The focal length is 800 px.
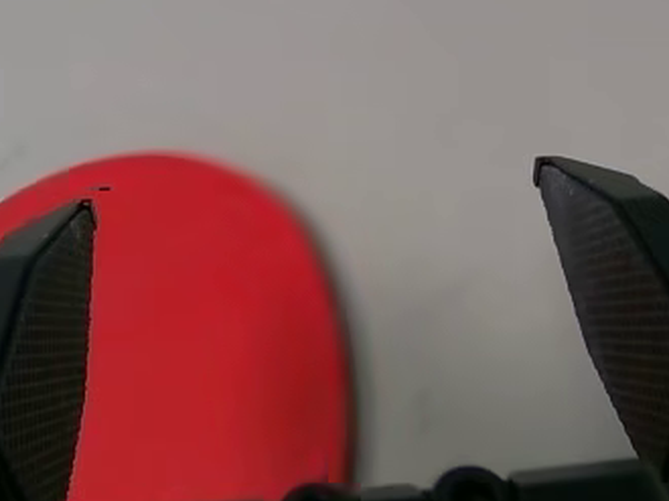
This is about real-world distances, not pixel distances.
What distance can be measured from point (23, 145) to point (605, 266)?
0.228 m

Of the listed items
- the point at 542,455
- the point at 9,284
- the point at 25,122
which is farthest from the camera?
the point at 25,122

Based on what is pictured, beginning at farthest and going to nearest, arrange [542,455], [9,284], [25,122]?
[25,122], [542,455], [9,284]

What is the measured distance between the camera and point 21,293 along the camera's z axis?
99 millimetres

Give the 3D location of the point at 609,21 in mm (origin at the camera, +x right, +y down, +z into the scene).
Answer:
(91, -76, 259)

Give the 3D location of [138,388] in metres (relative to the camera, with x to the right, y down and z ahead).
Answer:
(-0.057, 0.039, 0.235)

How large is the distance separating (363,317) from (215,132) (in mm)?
84

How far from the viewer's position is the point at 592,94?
0.248m

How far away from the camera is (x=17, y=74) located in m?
0.294

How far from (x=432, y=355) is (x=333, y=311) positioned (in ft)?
0.102

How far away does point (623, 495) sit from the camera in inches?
2.65

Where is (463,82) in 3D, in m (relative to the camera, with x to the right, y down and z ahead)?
(0.042, -0.055, 0.258)

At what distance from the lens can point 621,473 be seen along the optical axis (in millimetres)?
69

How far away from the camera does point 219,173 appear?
0.847 ft

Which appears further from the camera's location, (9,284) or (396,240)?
(396,240)

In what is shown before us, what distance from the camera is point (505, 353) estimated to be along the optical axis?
0.218 m

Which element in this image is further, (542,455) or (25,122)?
(25,122)

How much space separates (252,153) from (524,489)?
20.4 centimetres

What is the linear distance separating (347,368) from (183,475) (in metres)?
0.053

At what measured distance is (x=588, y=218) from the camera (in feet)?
0.379

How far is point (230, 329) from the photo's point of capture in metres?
0.236
